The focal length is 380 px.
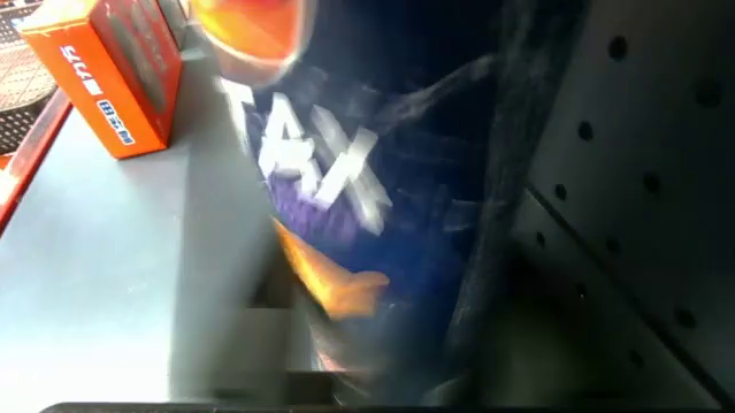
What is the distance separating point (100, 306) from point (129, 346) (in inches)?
1.51

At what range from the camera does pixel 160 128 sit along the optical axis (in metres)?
0.310

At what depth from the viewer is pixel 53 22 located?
23.0cm

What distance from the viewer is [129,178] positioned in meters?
0.301

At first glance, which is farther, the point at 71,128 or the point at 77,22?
the point at 71,128

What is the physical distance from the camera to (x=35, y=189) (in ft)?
1.000

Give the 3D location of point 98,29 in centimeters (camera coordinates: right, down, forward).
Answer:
(-17.3, -11.4, 23.9)

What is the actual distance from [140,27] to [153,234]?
0.623ft

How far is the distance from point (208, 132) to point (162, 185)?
0.069m

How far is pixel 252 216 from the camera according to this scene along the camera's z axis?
0.845ft

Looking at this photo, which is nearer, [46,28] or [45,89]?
[46,28]

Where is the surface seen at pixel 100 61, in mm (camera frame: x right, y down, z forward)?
(-177, -96, 248)

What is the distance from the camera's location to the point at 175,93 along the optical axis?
0.371m

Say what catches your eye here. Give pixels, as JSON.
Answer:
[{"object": "can", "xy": [367, 207]}]

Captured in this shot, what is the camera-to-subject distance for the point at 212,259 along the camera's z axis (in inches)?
9.24

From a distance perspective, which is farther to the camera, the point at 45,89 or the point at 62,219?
the point at 45,89

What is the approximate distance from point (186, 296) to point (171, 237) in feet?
0.177

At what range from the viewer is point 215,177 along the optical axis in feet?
0.962
